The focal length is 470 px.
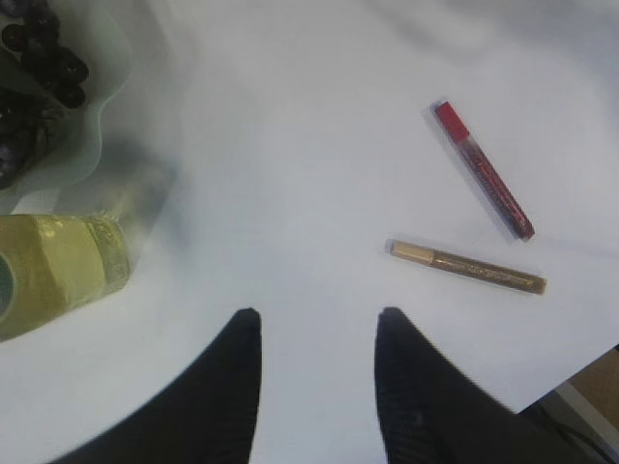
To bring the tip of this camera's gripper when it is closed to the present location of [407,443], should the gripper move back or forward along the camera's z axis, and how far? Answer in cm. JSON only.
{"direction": "back", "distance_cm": 3.2}

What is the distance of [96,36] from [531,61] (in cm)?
33.9

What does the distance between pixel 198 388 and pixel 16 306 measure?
0.183 meters

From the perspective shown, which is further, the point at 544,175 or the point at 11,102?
the point at 544,175

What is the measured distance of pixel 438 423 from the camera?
0.233 ft

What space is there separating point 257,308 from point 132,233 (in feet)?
0.370

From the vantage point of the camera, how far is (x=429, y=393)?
0.262 feet

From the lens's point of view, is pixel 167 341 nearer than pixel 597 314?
Yes

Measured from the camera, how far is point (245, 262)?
37.5cm

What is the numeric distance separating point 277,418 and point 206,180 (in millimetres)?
195

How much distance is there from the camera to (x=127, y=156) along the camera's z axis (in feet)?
1.211

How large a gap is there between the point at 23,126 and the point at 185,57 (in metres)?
0.125

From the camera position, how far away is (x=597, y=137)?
40.2cm

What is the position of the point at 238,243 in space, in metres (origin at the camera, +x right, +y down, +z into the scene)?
(-0.057, 0.021, 0.375)

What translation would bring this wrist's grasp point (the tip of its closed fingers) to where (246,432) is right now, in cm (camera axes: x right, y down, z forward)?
(-1.6, 1.4, -2.0)

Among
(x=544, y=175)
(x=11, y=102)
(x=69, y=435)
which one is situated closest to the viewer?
(x=11, y=102)

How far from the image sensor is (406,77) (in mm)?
389

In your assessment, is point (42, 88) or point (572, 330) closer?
point (42, 88)

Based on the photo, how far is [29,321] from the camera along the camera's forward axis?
23.0 cm

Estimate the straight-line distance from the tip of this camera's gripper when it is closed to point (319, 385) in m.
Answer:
0.278

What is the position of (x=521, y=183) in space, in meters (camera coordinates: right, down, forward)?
(0.174, -0.027, 0.395)

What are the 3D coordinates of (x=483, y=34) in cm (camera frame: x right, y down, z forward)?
(14.2, -15.0, 39.5)

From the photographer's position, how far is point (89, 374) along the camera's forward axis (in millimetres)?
364

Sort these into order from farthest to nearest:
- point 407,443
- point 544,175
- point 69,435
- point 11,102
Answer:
point 544,175 > point 69,435 > point 11,102 > point 407,443

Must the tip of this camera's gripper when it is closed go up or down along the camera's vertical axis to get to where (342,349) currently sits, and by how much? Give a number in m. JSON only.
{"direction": "down", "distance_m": 0.075}

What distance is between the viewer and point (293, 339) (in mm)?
377

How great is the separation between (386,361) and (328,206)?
28.0 cm
